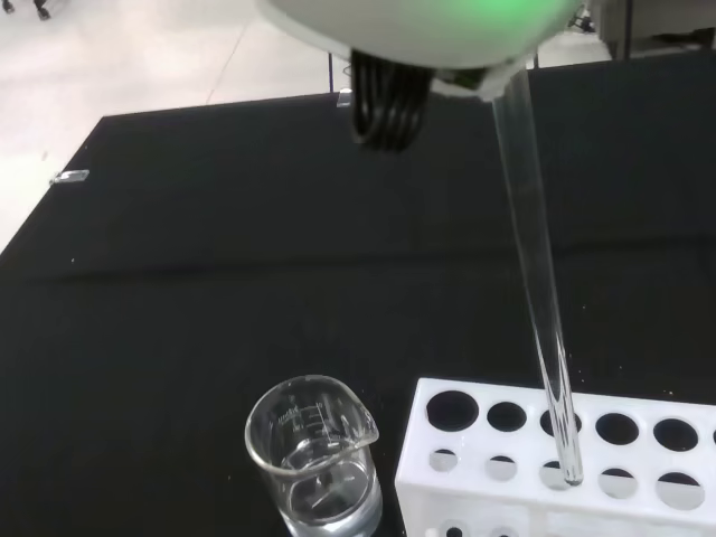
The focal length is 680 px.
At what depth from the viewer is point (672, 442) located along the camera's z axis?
0.35 m

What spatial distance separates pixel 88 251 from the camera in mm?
712

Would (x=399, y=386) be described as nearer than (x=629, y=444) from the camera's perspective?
No

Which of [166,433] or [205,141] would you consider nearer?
[166,433]

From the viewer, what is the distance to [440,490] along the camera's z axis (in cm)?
35.6

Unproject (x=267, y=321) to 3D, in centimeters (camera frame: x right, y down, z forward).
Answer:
(-8.1, 4.5, 59.1)

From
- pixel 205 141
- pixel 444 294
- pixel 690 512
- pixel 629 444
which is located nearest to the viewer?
pixel 690 512

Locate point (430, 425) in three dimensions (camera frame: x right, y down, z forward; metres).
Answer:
(0.039, 0.088, 0.387)

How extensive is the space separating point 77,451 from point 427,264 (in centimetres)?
32.1

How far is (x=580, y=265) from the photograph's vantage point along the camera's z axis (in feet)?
1.89

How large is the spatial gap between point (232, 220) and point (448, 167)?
232mm

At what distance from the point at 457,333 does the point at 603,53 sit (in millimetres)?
1811

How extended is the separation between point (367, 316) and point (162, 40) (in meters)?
2.83

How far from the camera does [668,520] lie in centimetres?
31.9

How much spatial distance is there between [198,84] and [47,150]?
1.981 feet

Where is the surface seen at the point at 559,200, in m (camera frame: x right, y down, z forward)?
(0.186, -0.065, 0.643)

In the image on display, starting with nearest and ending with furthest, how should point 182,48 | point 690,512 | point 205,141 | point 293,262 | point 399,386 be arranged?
point 690,512 < point 399,386 < point 293,262 < point 205,141 < point 182,48

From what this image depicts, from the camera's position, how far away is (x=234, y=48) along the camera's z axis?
285.5 cm

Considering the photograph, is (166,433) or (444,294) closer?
(166,433)

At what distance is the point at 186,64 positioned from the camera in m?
2.82

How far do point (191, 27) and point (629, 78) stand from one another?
2.70 meters

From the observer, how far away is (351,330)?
565mm

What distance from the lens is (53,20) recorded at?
349.2 centimetres
